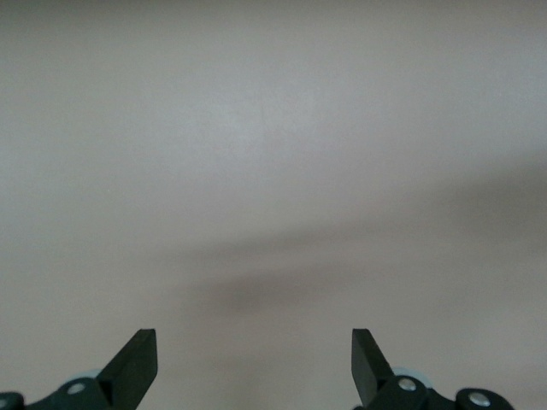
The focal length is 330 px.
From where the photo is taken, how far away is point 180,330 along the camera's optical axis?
58.5 centimetres

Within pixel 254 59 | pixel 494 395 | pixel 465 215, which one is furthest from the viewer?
pixel 465 215

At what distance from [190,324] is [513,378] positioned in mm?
612

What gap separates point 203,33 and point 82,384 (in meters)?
0.542

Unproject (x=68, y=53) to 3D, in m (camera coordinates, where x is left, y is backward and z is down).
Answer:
(0.330, -0.523, -0.248)

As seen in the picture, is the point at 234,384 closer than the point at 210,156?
No

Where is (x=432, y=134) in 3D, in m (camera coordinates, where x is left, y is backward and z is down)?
(-0.266, -0.561, -0.127)

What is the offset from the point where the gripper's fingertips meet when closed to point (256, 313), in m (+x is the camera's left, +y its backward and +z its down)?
(0.024, -0.422, 0.124)

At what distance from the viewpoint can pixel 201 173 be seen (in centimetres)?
55.4

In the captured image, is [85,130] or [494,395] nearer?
[494,395]

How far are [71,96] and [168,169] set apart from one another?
0.192 m

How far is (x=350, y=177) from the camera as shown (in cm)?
56.5

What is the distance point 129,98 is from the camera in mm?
535

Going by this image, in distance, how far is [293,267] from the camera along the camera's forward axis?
0.579 metres

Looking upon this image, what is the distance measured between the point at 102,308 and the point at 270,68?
501 mm

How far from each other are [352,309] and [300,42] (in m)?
0.465

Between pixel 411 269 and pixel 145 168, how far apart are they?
1.614 feet

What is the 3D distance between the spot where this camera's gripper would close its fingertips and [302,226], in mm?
412

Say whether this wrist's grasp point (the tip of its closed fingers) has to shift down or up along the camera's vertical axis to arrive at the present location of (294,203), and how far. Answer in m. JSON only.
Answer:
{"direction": "up", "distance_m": 0.071}

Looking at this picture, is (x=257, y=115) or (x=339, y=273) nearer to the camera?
(x=257, y=115)

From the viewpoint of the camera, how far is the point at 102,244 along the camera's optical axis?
56.1cm

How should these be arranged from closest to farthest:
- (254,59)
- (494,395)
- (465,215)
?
(494,395), (254,59), (465,215)

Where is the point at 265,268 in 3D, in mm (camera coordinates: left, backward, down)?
(19, -578, 104)

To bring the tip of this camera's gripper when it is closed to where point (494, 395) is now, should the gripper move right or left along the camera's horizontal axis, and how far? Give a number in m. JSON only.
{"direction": "right", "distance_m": 0.075}

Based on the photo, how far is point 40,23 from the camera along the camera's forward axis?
1.693 feet

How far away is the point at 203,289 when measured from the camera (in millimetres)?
578

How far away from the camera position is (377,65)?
544 mm
